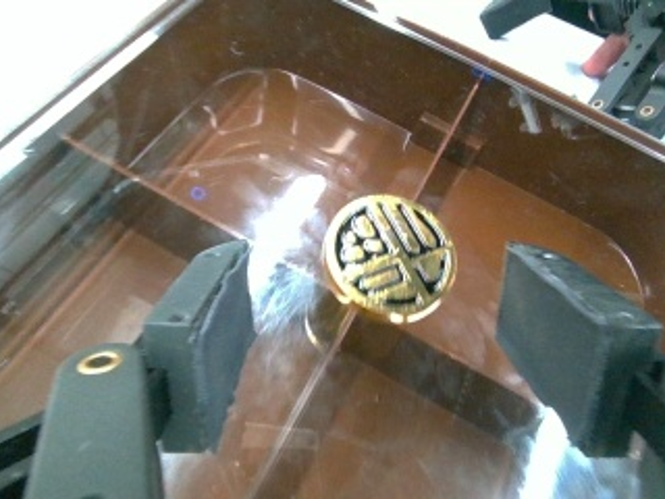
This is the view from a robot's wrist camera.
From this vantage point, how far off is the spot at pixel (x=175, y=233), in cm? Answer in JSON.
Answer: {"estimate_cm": 18.2}
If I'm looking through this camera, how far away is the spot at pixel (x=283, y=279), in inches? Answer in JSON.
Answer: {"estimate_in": 7.7}
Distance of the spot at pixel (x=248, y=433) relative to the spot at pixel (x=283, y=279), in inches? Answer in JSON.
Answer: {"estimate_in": 2.5}
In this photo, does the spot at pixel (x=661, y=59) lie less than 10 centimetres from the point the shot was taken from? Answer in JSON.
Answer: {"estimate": false}
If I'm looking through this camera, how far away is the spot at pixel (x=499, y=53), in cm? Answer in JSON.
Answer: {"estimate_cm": 29.7}
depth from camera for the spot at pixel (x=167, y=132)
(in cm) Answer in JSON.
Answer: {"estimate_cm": 22.2}
